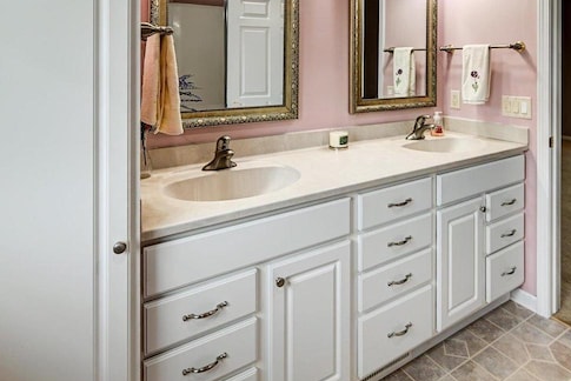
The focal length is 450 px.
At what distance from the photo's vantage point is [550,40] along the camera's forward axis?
2.05 m

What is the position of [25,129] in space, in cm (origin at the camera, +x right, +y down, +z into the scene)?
(-53, -13, 96)

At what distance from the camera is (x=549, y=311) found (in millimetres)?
2225

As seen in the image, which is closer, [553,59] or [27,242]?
[27,242]

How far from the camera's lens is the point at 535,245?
2259 millimetres

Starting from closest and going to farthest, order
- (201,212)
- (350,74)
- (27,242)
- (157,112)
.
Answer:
(27,242)
(201,212)
(157,112)
(350,74)

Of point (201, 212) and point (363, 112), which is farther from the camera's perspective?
point (363, 112)

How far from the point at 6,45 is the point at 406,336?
1629mm

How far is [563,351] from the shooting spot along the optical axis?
1953 millimetres

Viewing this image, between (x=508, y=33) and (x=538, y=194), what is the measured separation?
0.85 meters

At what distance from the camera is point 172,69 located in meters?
1.50

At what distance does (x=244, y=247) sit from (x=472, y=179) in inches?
45.5

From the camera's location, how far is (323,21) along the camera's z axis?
7.00 ft

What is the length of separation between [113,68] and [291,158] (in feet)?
3.44

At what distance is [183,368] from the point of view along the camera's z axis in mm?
1278

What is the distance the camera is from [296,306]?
4.78 ft

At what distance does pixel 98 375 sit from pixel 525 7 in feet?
7.71

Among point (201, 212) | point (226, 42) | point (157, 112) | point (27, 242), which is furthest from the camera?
point (226, 42)

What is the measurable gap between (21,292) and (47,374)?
205 millimetres

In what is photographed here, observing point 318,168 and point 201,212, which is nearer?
point 201,212

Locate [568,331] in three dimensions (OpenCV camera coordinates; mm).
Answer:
(1368, 681, 2101)

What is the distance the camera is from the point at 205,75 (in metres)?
1.84

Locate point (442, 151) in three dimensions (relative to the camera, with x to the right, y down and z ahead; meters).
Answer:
(0.87, -0.22, 2.43)
